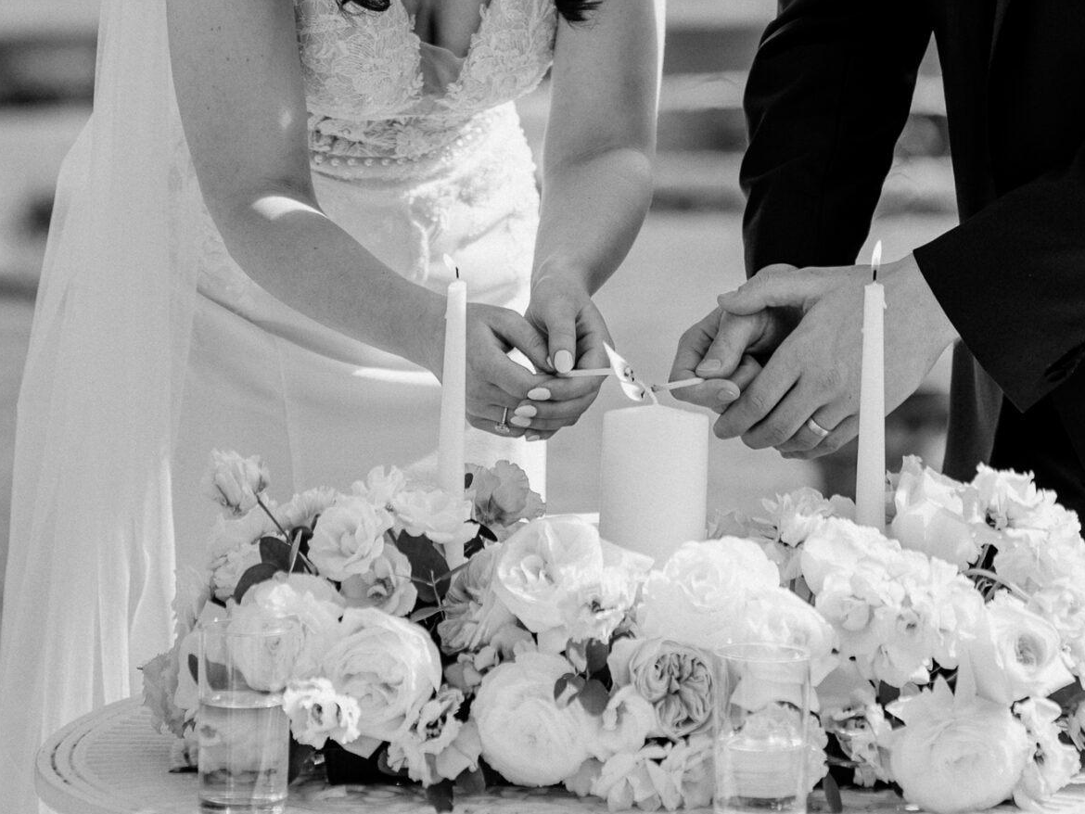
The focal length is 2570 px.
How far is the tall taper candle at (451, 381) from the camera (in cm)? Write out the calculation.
Edge pixels: (456, 267), (454, 494)
Real size ≈ 20.6 cm
Apparent size = sqrt((456 - 454)^2 + (494 - 267)^2) = 227 px
Distance from the camera = focal length * real size / apparent size = 2570 * 20.6 / 227 = 233.2 cm
